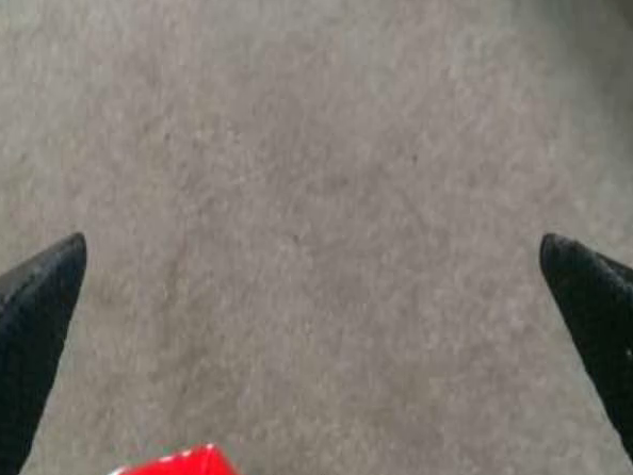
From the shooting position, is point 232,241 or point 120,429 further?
point 232,241

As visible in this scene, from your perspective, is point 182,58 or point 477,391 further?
point 182,58

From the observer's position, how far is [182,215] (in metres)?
0.343

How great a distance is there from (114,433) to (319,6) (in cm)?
27.4

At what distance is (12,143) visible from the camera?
1.174 feet

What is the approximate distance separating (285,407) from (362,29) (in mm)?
220

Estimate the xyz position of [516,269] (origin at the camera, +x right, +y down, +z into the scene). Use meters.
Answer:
(0.125, 0.015, 0.340)

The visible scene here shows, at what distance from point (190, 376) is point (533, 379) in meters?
0.202

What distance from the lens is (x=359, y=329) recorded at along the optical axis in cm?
32.4

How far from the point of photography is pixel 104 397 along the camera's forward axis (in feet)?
0.983

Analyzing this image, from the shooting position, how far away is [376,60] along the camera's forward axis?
389 mm

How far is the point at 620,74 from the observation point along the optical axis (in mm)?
385

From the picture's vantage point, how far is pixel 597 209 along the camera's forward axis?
0.349 metres

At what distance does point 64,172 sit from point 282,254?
16.1 cm

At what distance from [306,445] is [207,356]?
0.234 ft

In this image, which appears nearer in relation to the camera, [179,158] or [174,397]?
[174,397]

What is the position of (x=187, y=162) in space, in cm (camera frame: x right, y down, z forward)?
(-9.0, -3.9, 35.7)

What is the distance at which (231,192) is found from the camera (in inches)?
13.80

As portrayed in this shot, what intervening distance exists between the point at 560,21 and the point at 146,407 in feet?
1.160

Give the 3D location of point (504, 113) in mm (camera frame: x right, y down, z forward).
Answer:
(129, -64, 373)

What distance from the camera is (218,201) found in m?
0.348
